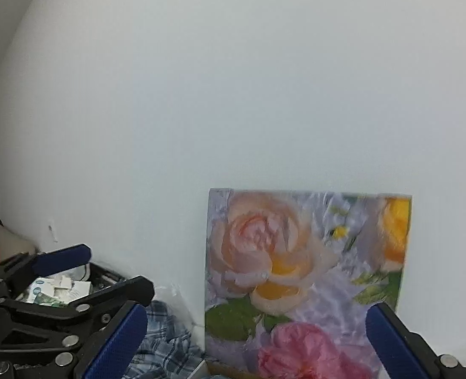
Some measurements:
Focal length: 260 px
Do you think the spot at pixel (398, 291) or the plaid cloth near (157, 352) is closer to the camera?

The spot at pixel (398, 291), by the look of it.

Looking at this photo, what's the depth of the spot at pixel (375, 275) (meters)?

It's roughly 0.266 meters from the lens.

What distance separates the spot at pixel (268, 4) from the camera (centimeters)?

Its depth is about 33.3 centimeters.

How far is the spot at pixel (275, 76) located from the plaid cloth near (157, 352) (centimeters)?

Around 46.8 centimeters, point to point.

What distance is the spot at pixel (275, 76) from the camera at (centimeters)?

Estimated at 34.7 centimeters.

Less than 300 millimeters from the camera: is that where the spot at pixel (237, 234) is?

no

